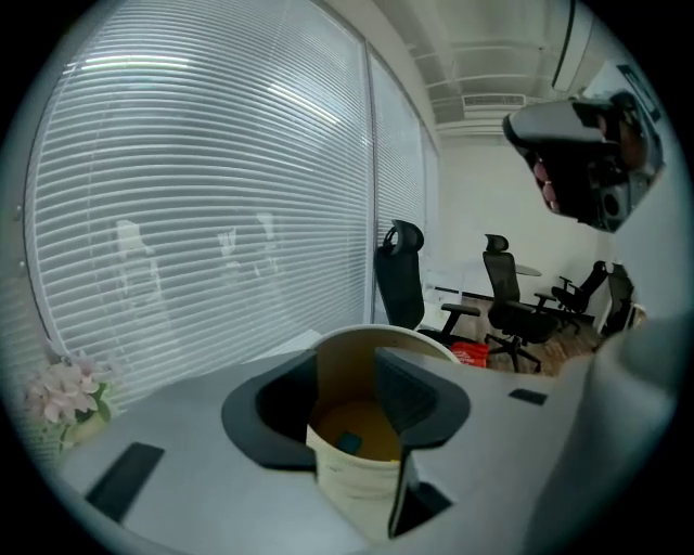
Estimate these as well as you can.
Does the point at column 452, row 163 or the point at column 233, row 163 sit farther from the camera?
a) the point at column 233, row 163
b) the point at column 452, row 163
b
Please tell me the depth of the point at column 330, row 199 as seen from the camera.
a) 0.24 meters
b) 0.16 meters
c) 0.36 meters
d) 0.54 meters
d
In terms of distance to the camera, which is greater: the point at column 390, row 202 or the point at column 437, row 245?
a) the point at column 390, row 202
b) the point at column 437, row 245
b
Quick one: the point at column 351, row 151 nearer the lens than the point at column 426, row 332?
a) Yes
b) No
a
